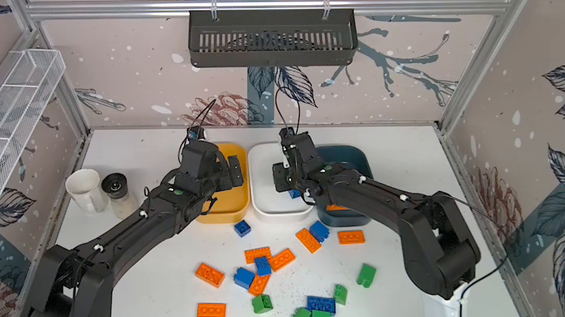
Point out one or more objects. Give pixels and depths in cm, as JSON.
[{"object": "blue lego near yellow bin", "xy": [242, 227], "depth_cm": 97.9}, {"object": "orange lego", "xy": [344, 237], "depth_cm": 97.2}, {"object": "orange lego centre tilted", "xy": [259, 283], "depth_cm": 89.5}, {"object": "green lego", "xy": [300, 315], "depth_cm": 83.9}, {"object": "orange lego", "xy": [208, 311], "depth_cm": 85.3}, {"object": "black wire basket", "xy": [210, 45], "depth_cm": 95.2}]
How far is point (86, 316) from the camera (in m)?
0.44
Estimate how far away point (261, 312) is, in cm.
85.0
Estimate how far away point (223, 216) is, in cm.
99.0
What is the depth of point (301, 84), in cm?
117.5
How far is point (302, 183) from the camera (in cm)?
76.5
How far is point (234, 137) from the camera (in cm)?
130.4
